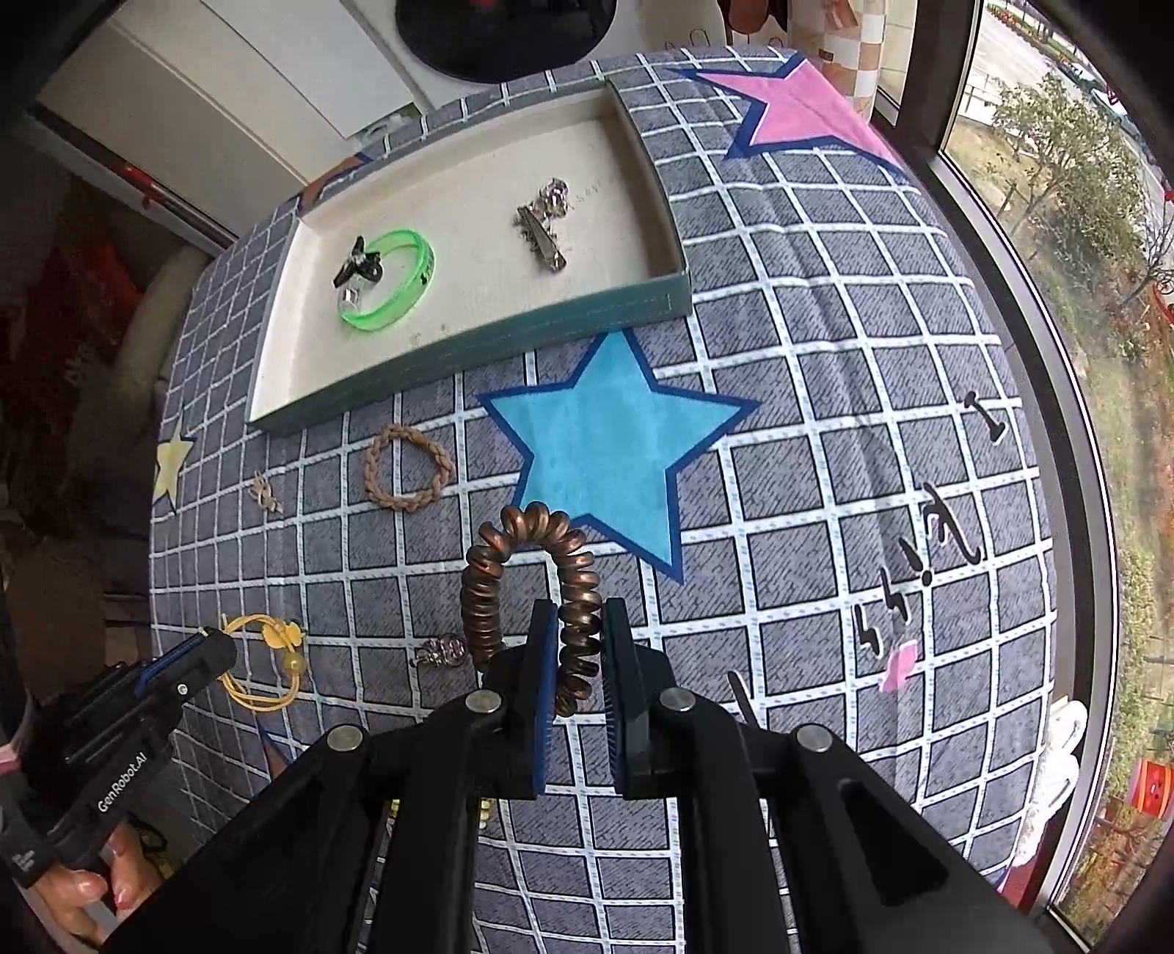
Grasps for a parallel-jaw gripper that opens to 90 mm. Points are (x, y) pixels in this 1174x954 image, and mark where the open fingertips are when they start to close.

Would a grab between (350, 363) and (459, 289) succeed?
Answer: No

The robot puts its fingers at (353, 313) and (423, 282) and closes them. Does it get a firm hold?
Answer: No

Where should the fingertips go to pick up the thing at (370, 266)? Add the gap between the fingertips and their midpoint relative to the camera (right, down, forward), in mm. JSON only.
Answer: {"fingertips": [[346, 332], [434, 236]], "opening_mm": 90, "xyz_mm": [-128, -150, 265]}

